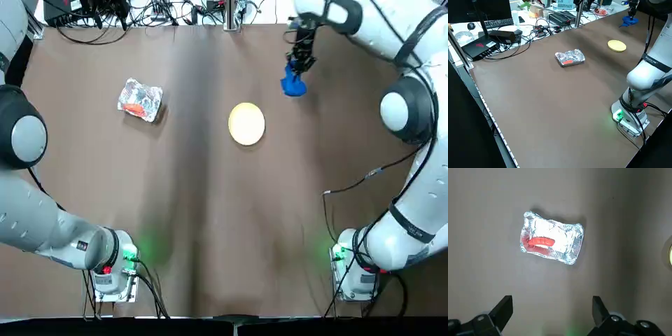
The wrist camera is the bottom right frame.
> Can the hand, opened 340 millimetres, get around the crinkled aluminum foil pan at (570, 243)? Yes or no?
yes
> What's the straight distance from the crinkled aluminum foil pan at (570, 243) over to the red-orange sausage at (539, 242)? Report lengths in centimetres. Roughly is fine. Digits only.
12
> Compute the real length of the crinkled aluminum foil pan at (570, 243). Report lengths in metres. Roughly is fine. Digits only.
0.23
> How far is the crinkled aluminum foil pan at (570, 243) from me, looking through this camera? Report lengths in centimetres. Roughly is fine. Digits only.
52
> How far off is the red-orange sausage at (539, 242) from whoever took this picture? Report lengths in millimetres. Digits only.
531
